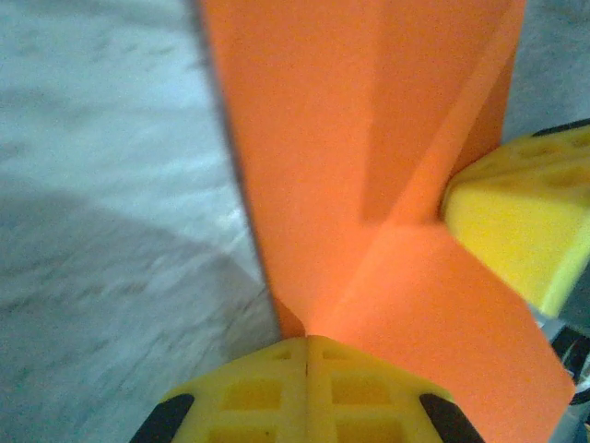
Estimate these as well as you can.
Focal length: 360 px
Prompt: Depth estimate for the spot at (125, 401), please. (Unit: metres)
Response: ~0.069 m

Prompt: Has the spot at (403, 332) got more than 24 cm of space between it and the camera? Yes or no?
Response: No

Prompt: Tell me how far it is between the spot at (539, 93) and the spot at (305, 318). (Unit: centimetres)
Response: ~11.8 cm

